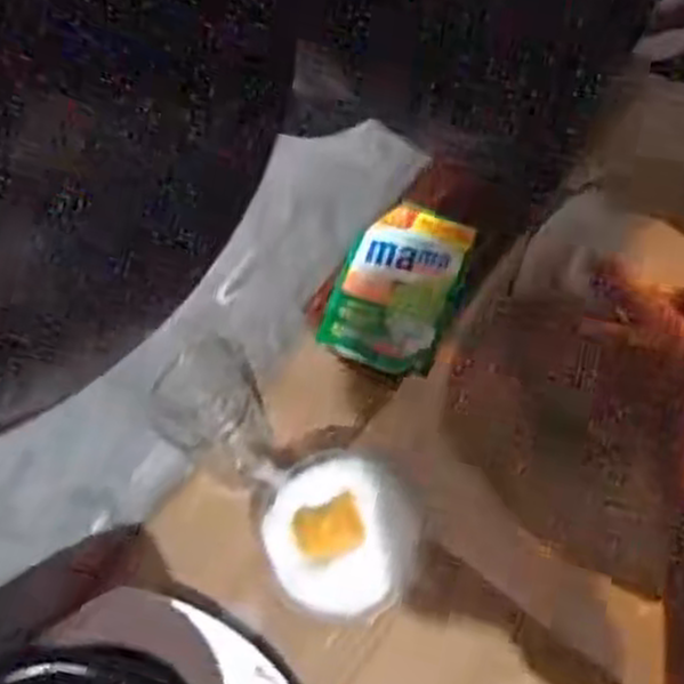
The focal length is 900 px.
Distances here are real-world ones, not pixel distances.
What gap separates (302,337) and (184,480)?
0.147m

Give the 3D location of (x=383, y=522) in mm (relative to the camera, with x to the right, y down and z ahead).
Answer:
(30, 129, 653)

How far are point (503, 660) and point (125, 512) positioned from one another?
29.8 cm

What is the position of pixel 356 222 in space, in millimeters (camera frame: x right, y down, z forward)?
(12, -92, 687)

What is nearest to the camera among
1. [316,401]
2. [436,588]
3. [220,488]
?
[436,588]

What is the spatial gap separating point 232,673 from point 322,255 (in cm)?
30.7

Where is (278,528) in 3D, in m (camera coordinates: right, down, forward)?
(-0.045, 0.132, 0.655)

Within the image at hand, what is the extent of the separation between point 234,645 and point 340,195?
1.077ft

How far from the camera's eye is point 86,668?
0.565m

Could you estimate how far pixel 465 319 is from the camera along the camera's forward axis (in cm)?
73.6

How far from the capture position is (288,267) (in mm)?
677

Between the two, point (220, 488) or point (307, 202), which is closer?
point (307, 202)

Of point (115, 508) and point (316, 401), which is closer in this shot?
point (115, 508)

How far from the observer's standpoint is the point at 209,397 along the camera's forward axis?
2.221 feet

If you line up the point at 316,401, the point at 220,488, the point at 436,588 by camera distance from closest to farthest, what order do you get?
the point at 436,588, the point at 220,488, the point at 316,401

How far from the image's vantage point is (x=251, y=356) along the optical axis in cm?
69.5

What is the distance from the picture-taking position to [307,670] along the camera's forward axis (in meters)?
0.669

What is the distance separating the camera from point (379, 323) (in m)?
0.730

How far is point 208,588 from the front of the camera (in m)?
0.689

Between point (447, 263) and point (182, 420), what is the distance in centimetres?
25.1

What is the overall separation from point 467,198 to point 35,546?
1.285 feet

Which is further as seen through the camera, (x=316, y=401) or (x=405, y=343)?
(x=316, y=401)

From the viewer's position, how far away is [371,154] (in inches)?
25.56
